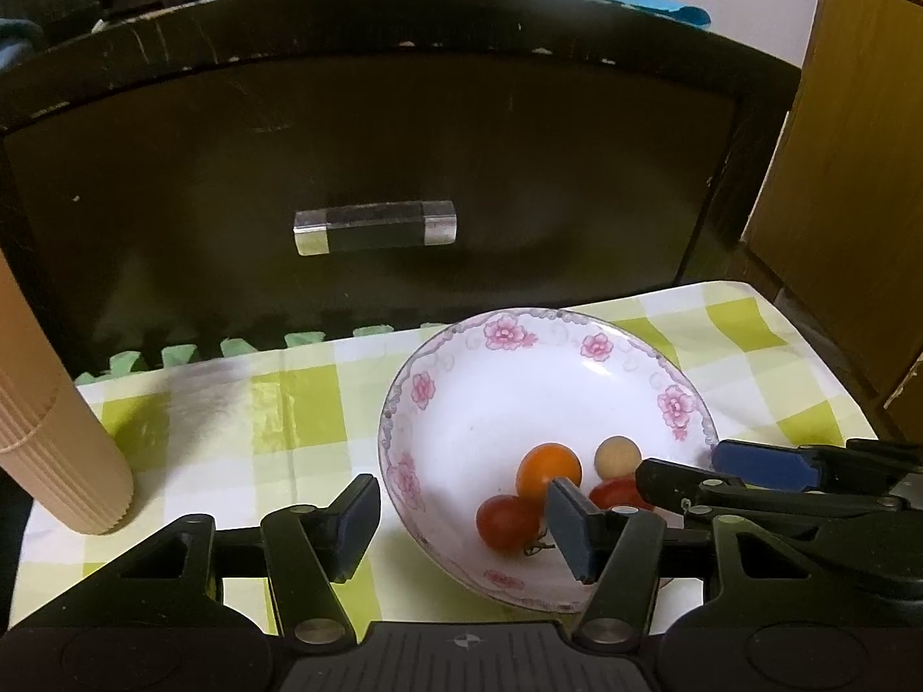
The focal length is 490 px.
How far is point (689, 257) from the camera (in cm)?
33.3
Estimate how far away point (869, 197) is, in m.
0.527
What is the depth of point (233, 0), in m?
0.156
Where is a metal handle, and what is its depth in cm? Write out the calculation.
Pixel: (393, 223)
Endpoints: (294, 233), (457, 220)
Size in the image = √((457 − 294)² + (233 − 220)²) = 164 px
Physical size ≈ 8.9 cm
Distance from the camera = focal length × physical size ÷ size in the image = 490 × 8.9 ÷ 164 = 26.6 cm
